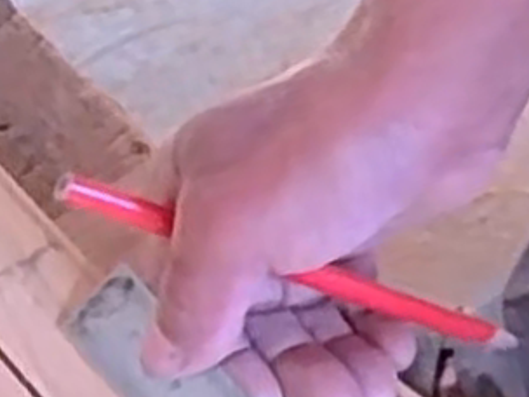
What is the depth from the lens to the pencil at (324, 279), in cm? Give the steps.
Opposite edges: (59, 186), (505, 343)
True span across the line of sight ~ 14.3 cm
Apparent span = sqrt((505 - 59)**2 + (343 - 186)**2) = 473 px
Focal length ~ 1210 px
Depth = focal length * true span / apparent span = 1210 * 14.3 / 473 = 36.6 cm
